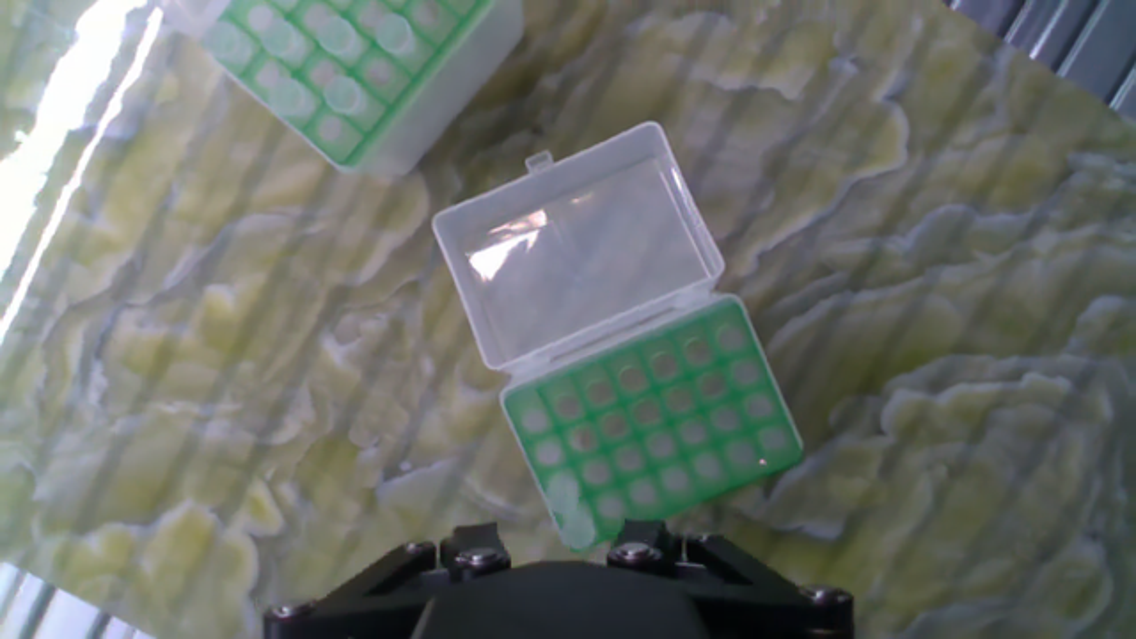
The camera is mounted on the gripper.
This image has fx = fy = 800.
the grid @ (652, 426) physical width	8.3 centimeters
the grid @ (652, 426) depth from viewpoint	38.0 centimeters
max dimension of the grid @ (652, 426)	12.1 centimeters
